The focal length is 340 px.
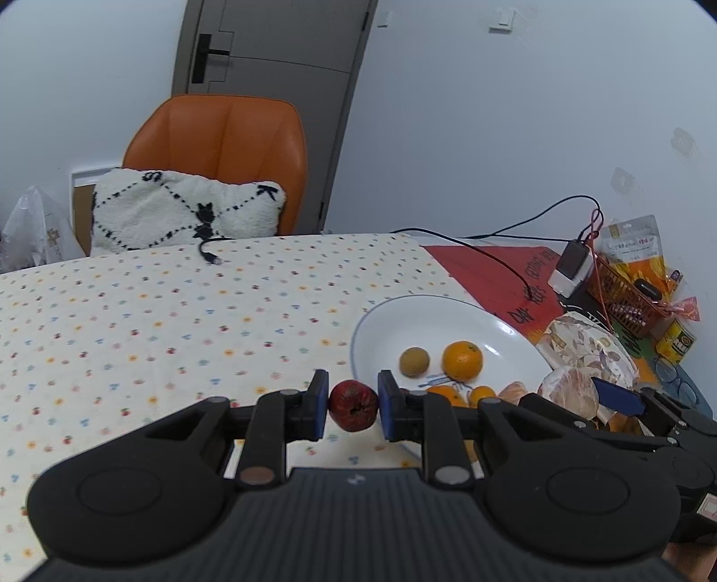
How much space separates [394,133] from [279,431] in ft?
4.66

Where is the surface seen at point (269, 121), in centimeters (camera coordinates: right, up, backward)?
(-20.8, 43.2, -71.4)

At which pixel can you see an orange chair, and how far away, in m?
(224, 147), 0.737 m

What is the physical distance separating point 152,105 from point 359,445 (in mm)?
1568

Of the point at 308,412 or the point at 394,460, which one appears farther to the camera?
the point at 394,460

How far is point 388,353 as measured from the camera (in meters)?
0.30

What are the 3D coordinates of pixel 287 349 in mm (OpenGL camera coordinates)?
(-61, -45, -293)

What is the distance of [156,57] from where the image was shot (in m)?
0.95

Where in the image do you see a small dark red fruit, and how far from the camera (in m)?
(353, 405), 0.140 m

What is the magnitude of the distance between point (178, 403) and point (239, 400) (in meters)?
0.05

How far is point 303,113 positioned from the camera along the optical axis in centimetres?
146.0

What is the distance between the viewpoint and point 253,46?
1.12m

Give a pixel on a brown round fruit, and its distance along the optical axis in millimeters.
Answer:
[415, 361], 282 millimeters

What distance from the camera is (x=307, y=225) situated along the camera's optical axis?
1.91 metres

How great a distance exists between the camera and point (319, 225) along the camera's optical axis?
6.356ft

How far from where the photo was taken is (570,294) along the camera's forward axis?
1.767ft

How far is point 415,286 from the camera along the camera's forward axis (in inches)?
16.96

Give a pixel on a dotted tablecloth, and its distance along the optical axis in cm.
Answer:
[156, 314], 28.6 cm

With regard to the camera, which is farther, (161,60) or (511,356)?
(161,60)

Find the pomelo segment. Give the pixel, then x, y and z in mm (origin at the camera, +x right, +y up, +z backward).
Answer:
(568, 393), at (147, -65, -189)

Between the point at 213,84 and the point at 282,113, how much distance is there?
2.648 ft

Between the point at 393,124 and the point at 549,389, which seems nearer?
the point at 549,389

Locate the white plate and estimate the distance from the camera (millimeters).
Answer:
[389, 316], 315 millimeters
